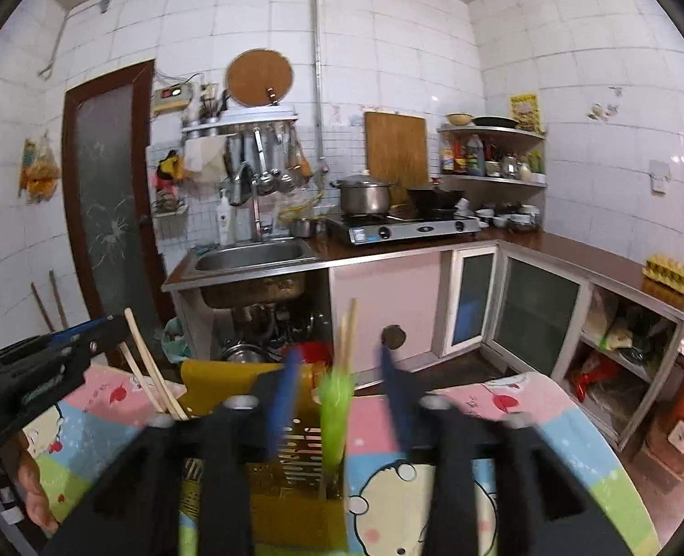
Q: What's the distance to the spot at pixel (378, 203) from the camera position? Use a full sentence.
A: In camera coordinates, the spot at pixel (378, 203) has a depth of 118.1 centimeters.
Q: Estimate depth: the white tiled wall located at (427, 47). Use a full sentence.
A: The range from the camera to the white tiled wall located at (427, 47) is 137.4 centimeters.
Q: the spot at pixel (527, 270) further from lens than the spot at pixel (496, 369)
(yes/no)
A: No.
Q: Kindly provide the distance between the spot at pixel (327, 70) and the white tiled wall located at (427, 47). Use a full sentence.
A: The white tiled wall located at (427, 47) lies at a distance from the spot at pixel (327, 70) of about 80.7 centimeters.
